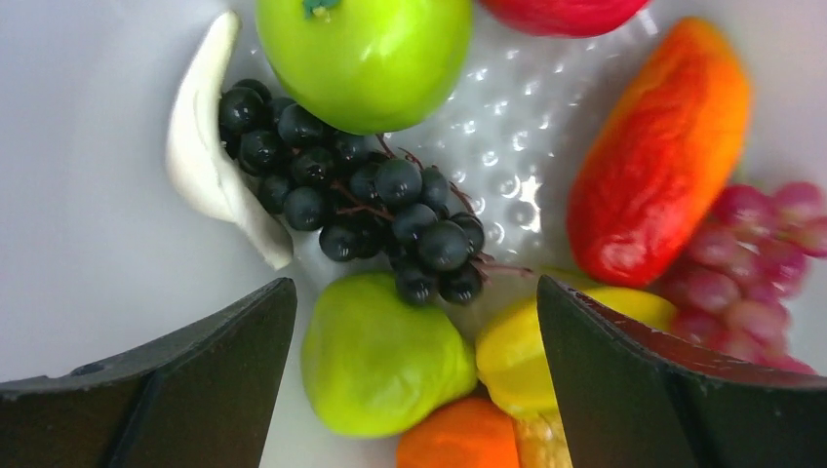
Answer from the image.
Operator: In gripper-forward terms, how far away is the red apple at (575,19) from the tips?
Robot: About 7.0 centimetres
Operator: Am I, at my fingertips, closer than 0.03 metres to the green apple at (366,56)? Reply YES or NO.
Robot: NO
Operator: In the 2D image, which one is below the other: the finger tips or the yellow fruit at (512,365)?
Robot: The yellow fruit at (512,365)
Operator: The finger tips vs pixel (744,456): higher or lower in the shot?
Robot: Higher
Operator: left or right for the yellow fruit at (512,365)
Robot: Right
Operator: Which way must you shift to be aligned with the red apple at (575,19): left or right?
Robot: Right
